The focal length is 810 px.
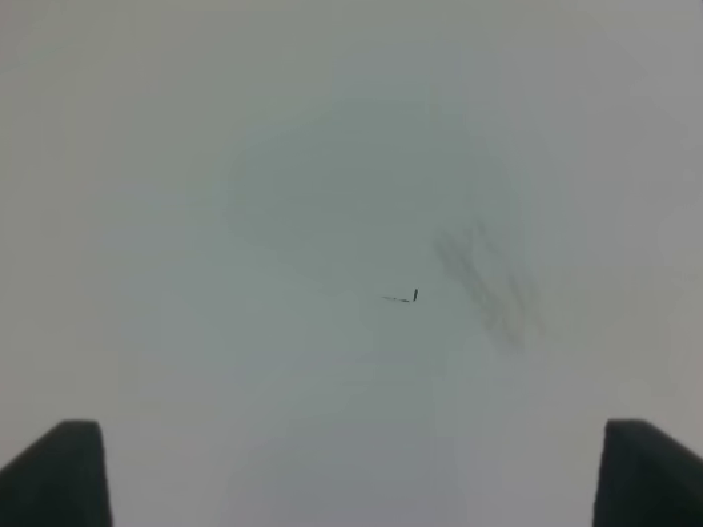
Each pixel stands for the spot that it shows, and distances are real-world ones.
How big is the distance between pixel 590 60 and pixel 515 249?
6.26 inches

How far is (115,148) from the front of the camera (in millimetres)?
450

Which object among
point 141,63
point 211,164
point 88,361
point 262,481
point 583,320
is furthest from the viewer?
point 141,63

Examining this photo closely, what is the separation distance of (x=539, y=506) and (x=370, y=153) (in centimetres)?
20.9

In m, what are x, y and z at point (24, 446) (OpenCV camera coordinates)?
(-0.144, 0.081, 0.358)

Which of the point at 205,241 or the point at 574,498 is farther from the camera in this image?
the point at 205,241

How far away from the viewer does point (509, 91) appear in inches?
19.53

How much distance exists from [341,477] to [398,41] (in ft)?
0.923

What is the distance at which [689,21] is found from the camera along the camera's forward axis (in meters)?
0.543

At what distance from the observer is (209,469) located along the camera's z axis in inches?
14.10

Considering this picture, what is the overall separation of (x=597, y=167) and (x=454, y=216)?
9.3 centimetres

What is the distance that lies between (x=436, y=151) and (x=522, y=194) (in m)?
0.055

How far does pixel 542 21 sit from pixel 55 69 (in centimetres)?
30.9

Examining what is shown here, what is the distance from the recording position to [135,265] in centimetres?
41.0

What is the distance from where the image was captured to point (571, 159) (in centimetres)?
47.0

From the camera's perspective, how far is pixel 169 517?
0.346 m

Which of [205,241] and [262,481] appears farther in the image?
[205,241]

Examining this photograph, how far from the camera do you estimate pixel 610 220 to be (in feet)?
1.471

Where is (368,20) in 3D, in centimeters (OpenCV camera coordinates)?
(1.1, -15.7, 52.1)

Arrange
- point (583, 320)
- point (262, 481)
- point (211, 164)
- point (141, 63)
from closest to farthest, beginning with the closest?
point (262, 481)
point (583, 320)
point (211, 164)
point (141, 63)

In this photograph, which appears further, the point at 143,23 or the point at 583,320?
the point at 143,23

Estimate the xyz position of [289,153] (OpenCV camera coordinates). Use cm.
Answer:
(-3.5, -6.2, 45.7)

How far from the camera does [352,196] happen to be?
0.444 m
